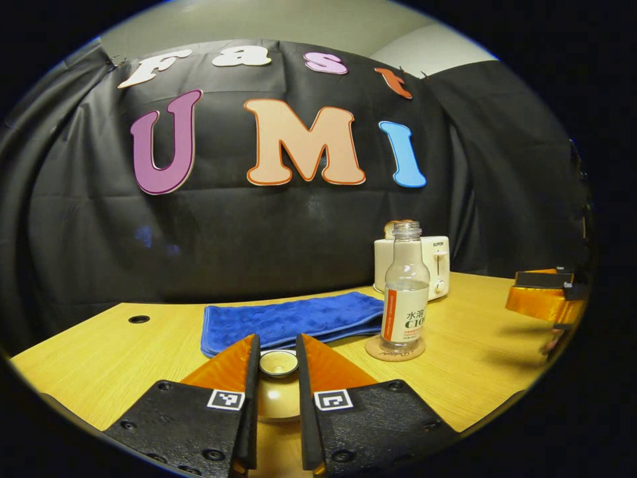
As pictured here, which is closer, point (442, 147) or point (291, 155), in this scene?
point (291, 155)

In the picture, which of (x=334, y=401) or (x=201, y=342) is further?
(x=201, y=342)

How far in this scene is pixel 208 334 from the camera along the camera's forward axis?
27.7 centimetres

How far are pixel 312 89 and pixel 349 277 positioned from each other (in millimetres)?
728

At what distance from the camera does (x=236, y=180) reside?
0.50 meters

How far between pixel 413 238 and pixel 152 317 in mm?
548

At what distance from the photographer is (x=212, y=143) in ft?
1.53

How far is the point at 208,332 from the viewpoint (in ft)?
0.92

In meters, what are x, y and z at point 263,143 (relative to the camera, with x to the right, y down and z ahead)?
(-0.135, -0.287, 0.503)

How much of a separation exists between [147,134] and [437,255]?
81.4 centimetres

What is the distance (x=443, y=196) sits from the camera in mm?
768

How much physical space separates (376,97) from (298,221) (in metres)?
0.69

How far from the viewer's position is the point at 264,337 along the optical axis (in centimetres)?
27.7

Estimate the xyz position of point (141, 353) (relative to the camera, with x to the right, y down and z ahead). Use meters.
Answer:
(-0.258, 0.200, 0.193)

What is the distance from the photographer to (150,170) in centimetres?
41.4

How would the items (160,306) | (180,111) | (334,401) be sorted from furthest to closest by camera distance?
(160,306)
(180,111)
(334,401)

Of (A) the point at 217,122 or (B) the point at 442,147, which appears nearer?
(A) the point at 217,122

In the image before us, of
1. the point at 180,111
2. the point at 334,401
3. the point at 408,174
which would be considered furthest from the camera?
the point at 408,174

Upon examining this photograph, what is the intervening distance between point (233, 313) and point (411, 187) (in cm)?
70.3

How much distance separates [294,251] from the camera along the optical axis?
0.57m

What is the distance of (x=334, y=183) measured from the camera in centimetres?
59.1

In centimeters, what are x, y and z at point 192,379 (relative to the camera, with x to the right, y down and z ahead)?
(-5.8, 7.9, 6.9)

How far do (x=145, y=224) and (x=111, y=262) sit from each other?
0.17 metres
